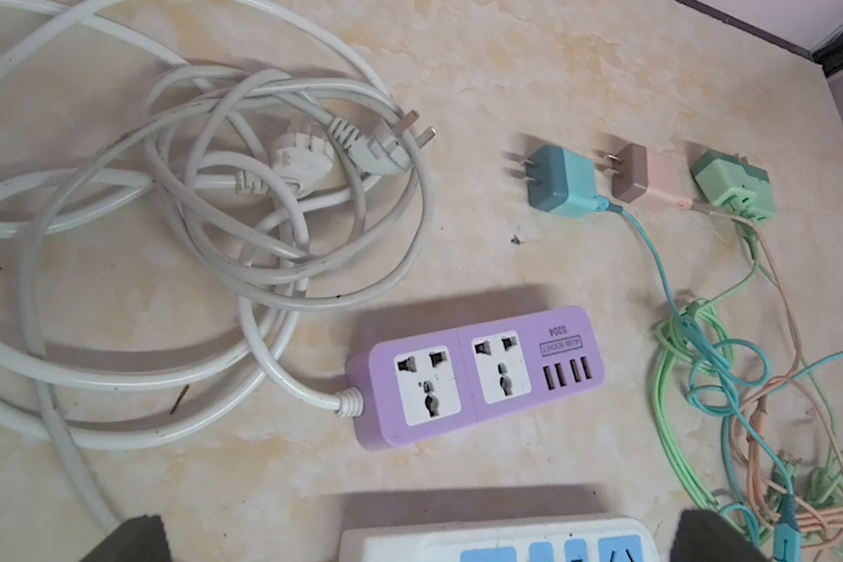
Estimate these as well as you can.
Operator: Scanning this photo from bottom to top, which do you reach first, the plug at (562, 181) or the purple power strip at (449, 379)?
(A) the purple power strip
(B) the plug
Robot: (A)
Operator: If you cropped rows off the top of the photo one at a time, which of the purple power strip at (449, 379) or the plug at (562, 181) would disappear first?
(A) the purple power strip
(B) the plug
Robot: (B)
